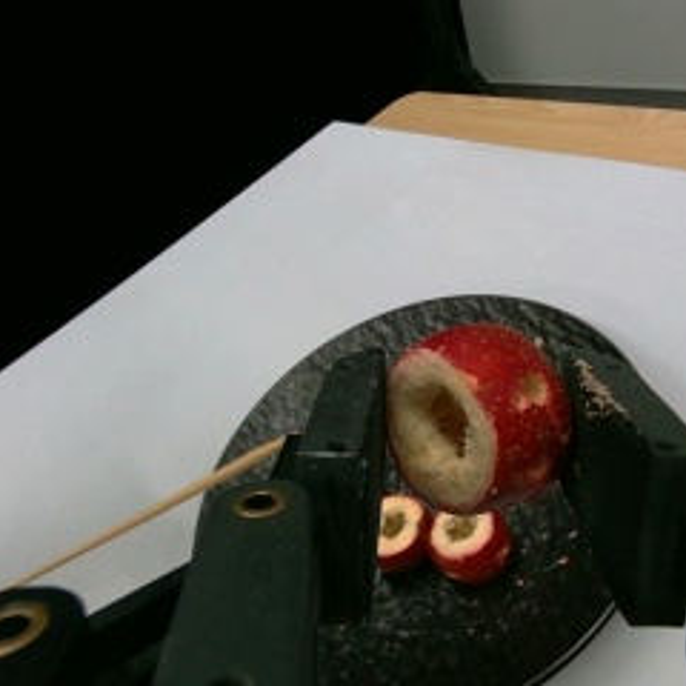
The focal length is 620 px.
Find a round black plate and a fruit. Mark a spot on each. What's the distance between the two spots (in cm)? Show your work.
Round black plate: at (447, 635), depth: about 21.9 cm
Fruit: at (475, 395), depth: about 8.4 cm
Difference across the image: about 9.7 cm
Depth difference = 21.9 - 8.4 = 13.5 cm
Total distance = sqrt(difference across the image^2 + depth difference^2) = sqrt(9.7^2 + 13.5^2) = 16.6 cm
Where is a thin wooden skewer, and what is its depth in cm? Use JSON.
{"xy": [98, 541], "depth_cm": 33.0}
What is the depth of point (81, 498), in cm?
37.2
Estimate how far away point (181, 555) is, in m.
0.311
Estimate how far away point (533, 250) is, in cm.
37.2
